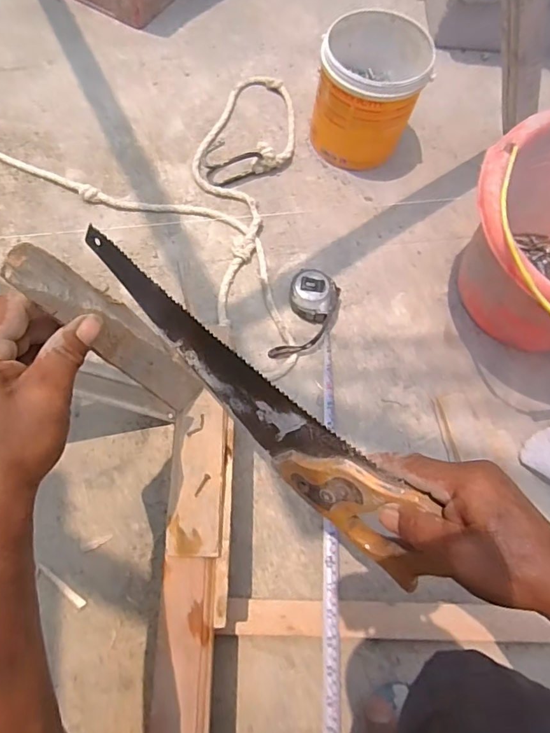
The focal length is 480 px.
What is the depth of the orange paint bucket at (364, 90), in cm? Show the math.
Opposite edges: (371, 9), (371, 170)
True span ~ 24.6 cm
Apparent span = 170 - 9 = 161 px
Distance from the camera = focal length * true span / apparent span = 480 * 24.6 / 161 = 73.3 cm
